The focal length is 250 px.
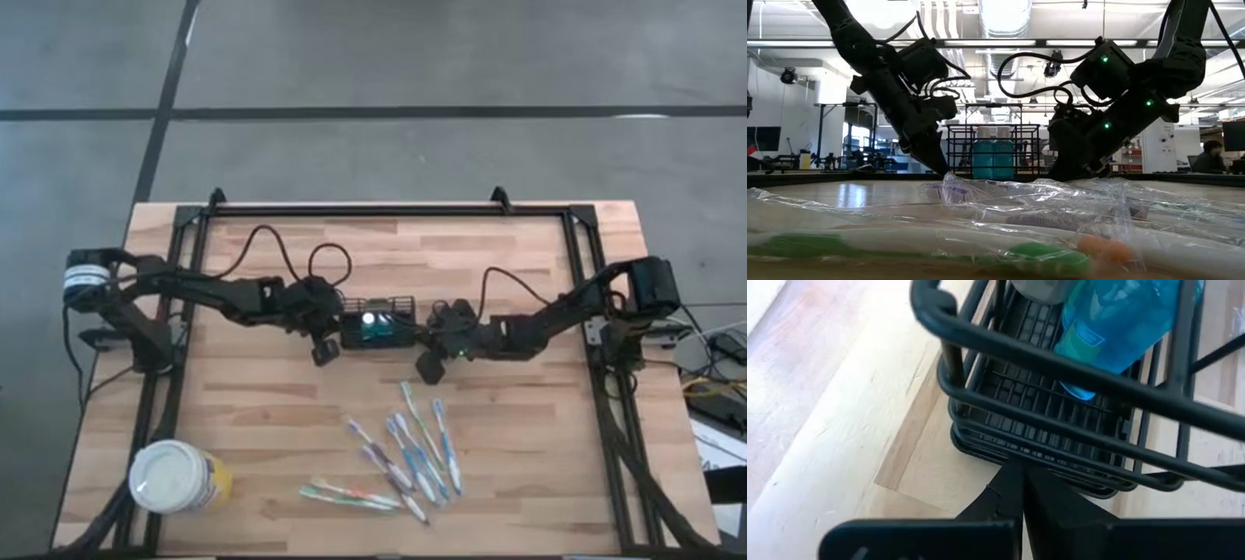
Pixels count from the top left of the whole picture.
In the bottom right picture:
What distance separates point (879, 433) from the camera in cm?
13.5

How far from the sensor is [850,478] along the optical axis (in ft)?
0.42

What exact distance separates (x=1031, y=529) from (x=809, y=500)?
0.11 meters

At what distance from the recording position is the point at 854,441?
13.3 cm

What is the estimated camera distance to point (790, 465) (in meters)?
0.13

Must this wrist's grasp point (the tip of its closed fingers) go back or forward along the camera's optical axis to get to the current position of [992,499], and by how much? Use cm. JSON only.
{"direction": "back", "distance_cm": 4.1}

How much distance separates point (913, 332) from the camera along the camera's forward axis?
156 mm

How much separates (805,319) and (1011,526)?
183 millimetres

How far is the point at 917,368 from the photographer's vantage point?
0.15 meters

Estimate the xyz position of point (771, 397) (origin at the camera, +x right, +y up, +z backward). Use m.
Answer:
(-0.123, 0.014, -0.136)

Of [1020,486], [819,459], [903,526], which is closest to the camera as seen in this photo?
[903,526]

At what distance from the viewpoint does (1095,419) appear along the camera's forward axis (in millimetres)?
146

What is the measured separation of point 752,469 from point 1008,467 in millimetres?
130

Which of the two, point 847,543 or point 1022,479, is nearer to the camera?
point 847,543

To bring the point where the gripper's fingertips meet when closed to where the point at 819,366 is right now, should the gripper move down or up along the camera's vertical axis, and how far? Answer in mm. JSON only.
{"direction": "up", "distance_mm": 52}

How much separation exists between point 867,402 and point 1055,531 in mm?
123

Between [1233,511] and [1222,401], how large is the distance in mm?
67

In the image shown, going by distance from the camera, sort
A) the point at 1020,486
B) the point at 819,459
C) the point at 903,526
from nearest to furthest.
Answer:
the point at 903,526 < the point at 1020,486 < the point at 819,459

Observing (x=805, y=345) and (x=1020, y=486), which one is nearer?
(x=1020, y=486)

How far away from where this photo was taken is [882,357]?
0.15m

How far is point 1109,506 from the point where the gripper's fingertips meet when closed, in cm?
6.7

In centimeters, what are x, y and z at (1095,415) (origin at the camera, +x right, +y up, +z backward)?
(5.7, 0.4, -14.7)

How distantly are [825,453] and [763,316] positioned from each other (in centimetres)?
9.6

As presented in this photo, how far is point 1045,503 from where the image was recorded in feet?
0.22

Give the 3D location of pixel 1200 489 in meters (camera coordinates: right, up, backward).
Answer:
(0.118, -0.039, -0.145)

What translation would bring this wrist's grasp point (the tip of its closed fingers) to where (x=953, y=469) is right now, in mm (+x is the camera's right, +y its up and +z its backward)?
(-34, -6, -24)
